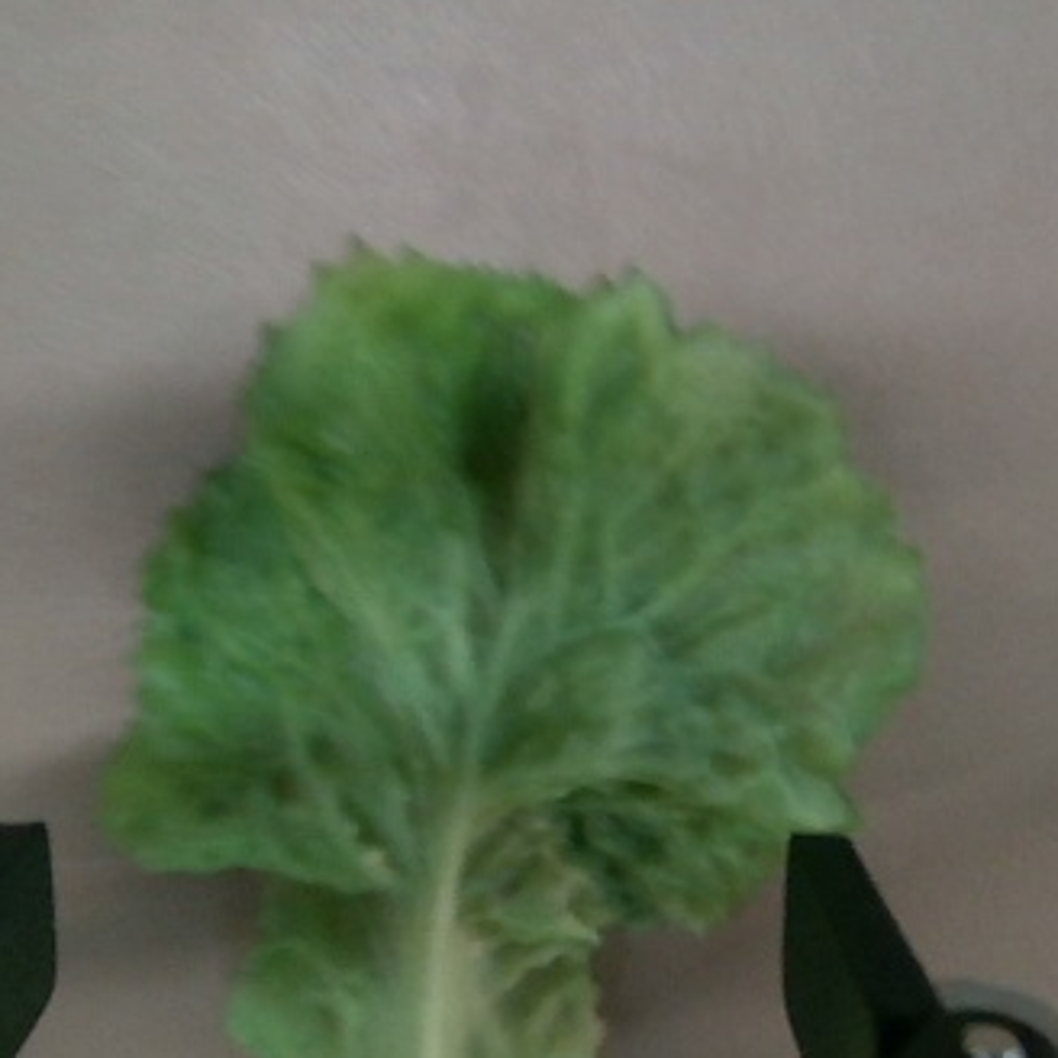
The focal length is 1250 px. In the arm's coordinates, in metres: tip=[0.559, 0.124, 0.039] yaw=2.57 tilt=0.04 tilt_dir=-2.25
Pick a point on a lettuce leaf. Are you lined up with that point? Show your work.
Lettuce leaf: pixel (508, 617)
Spot straight below the gripper: (438, 787)
Offset right in the image ~ 0.011 m
Offset up in the image ~ 0.025 m
Image right, in the arm's axes = (cos(yaw), sin(yaw)) = (cos(2.57), sin(2.57)) = (-0.841, 0.541)
Image up, in the arm's axes = (-sin(yaw), cos(yaw)) = (-0.541, -0.841)
Move = offset right * image right + offset up * image up = 0.011 * (-0.841, 0.541) + 0.025 * (-0.541, -0.841) = (-0.023, -0.015) m
Target = tip + move = (0.559, 0.124) + (-0.023, -0.015) = (0.536, 0.109) m
Distance to move = sqrt((-0.023)**2 + (-0.015)**2) = 0.027 m
Lined up (within 0.02 m)? 0.027 >= 0.02, so no
